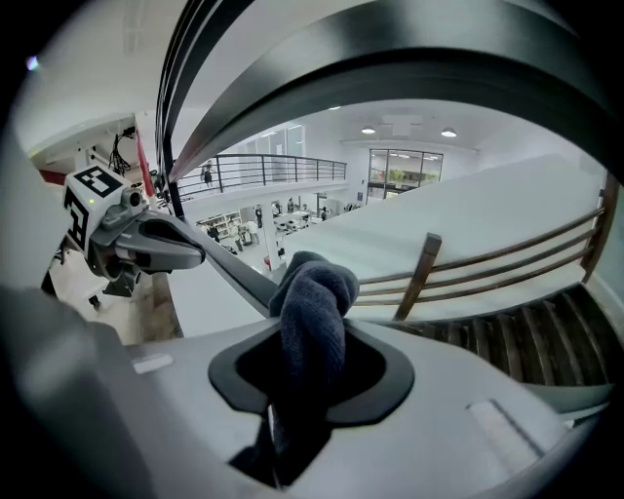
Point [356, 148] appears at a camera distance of 6.59 meters.
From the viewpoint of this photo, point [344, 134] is 6.32 meters away.
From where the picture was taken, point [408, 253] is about 1.36 meters away.
